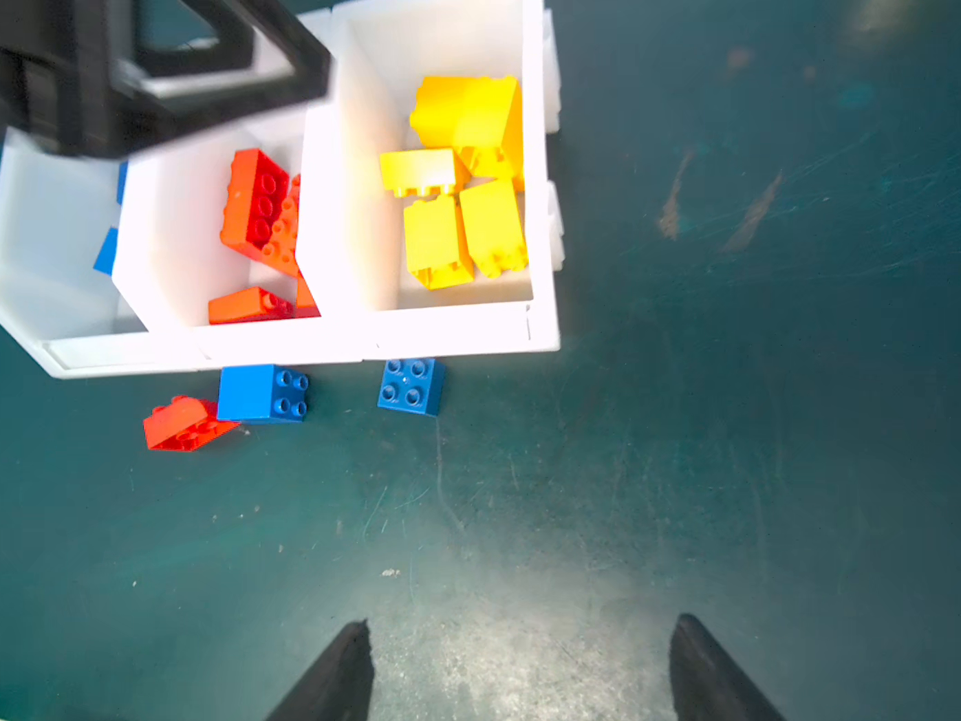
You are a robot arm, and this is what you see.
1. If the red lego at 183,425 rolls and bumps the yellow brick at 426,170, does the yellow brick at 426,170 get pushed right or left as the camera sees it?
right
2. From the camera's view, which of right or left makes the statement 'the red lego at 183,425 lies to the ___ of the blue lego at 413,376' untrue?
right
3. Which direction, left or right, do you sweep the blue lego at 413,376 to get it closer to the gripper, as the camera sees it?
right
